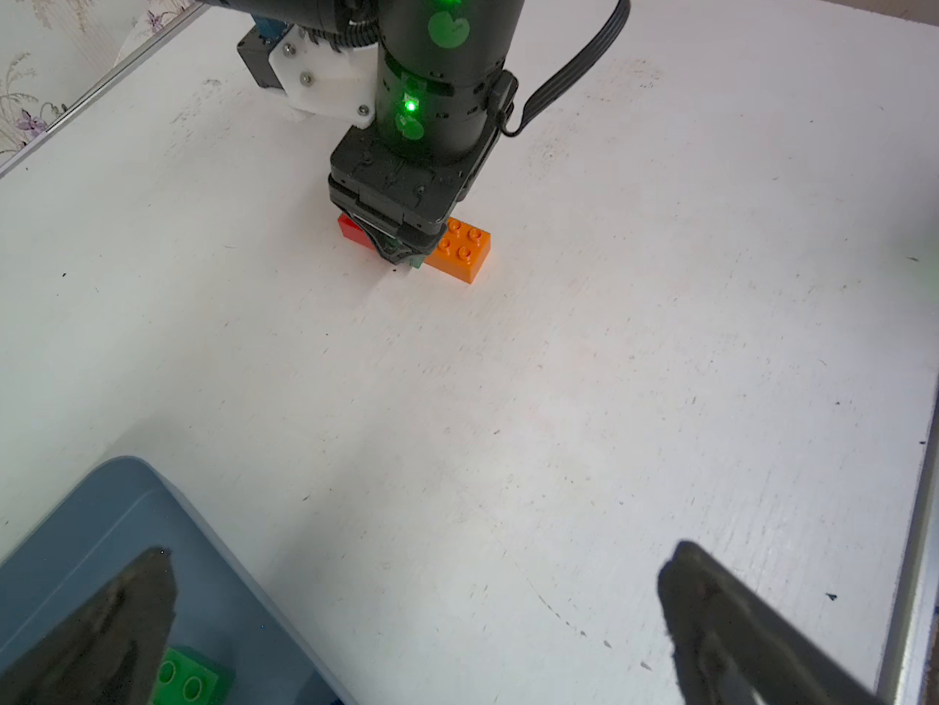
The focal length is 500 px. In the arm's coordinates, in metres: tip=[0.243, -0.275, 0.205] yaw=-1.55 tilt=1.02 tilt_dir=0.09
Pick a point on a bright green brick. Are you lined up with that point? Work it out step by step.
Bright green brick: at (186, 683)
Where the gripper would land if lowered vertically: (463, 594)
Offset right in the picture: about -0.132 m
Offset up in the picture: about -0.034 m
Picture right, in the arm's axes = (cos(yaw), sin(yaw)) = (cos(-1.55), sin(-1.55)) = (0.021, -1.000)
Picture up, in the arm's axes = (-sin(yaw), cos(yaw)) = (1.000, 0.021)
Move = offset right * picture right + offset up * picture up = -0.132 * (0.021, -1.000) + (-0.034) * (1.000, 0.021) = (-0.037, 0.131) m
Target = tip + move = (0.243, -0.275) + (-0.037, 0.131) = (0.206, -0.144) m
Distance to move = sqrt((-0.037)^2 + 0.131^2) = 0.136 m
Lined up (within 0.02 m)? 0.136 >= 0.02, so no
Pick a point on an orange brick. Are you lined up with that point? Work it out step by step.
Orange brick: at (462, 252)
Where the gripper would land if lowered vertically: (463, 594)
Offset right in the picture: about 0.008 m
Offset up in the picture: about 0.190 m
Picture right, in the arm's axes = (cos(yaw), sin(yaw)) = (cos(-1.55), sin(-1.55)) = (0.021, -1.000)
Picture up, in the arm's axes = (-sin(yaw), cos(yaw)) = (1.000, 0.021)
Move = offset right * picture right + offset up * picture up = 0.008 * (0.021, -1.000) + 0.190 * (1.000, 0.021) = (0.190, -0.004) m
Target = tip + move = (0.243, -0.275) + (0.190, -0.004) = (0.433, -0.279) m
Distance to move = sqrt(0.190^2 + (-0.004)^2) = 0.190 m
Lined up (within 0.02 m)? 0.190 >= 0.02, so no
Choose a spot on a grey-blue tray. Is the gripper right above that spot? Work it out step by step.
Grey-blue tray: at (90, 543)
Where the gripper would land if lowered vertically: (463, 594)
Offset right in the picture: about -0.219 m
Offset up in the picture: about 0.025 m
Picture right, in the arm's axes = (cos(yaw), sin(yaw)) = (cos(-1.55), sin(-1.55)) = (0.021, -1.000)
Picture up, in the arm's axes = (-sin(yaw), cos(yaw)) = (1.000, 0.021)
Move = offset right * picture right + offset up * picture up = -0.219 * (0.021, -1.000) + 0.025 * (1.000, 0.021) = (0.020, 0.220) m
Target = tip + move = (0.243, -0.275) + (0.020, 0.220) = (0.263, -0.055) m
Distance to move = sqrt(0.020^2 + 0.220^2) = 0.221 m
Lined up (within 0.02 m)? 0.221 >= 0.02, so no
